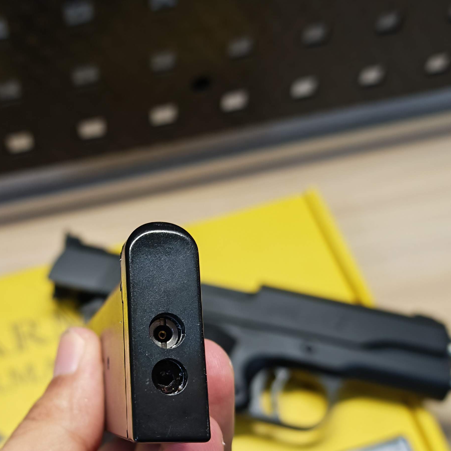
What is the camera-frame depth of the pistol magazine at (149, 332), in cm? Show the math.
Edge pixels: (144, 223), (158, 442)
True size across the view: about 5.8 cm
Apparent size = sqrt((158 - 144)^2 + (442 - 223)^2) = 219 px
Focal length: about 710 px
Distance from the camera = focal length * true size / apparent size = 710 * 5.8 / 219 = 18.8 cm
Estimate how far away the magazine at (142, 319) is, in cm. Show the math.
Edge pixels: (144, 224), (159, 442)
True size across the view: about 5.8 cm
Apparent size = sqrt((159 - 144)^2 + (442 - 224)^2) = 219 px
Distance from the camera = focal length * true size / apparent size = 710 * 5.8 / 219 = 18.8 cm
